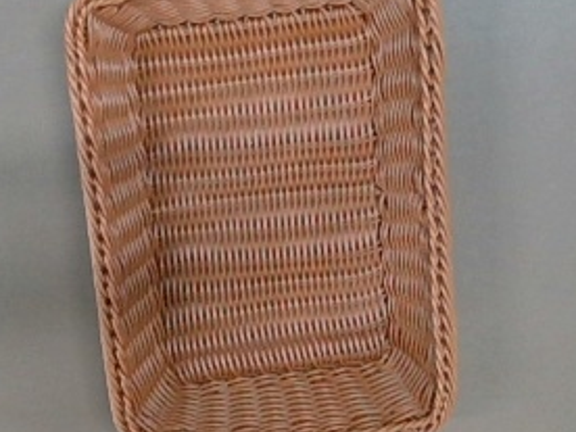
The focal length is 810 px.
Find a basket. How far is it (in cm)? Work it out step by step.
Position in the image: (257, 101)
Edges: (87, 222), (445, 191)
Size in pixels = √((445 − 87)² + (222 − 191)²) = 359 px
Physical size ≈ 24.0 cm
Distance = focal length × physical size ÷ size in pixels = 810 × 24.0 ÷ 359 = 54.2 cm
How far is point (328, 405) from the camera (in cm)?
59.6
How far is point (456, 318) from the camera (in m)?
0.611
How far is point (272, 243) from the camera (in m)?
0.605
